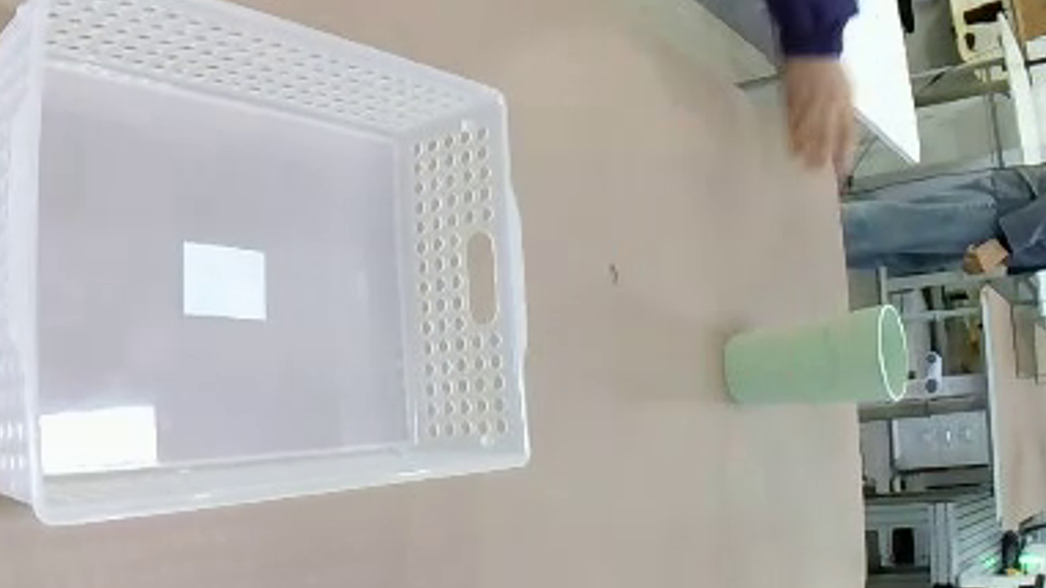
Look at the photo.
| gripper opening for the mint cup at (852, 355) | 2.7 inches. |
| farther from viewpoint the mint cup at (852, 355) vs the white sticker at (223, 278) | The mint cup. |
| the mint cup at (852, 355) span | 6.6 inches. |
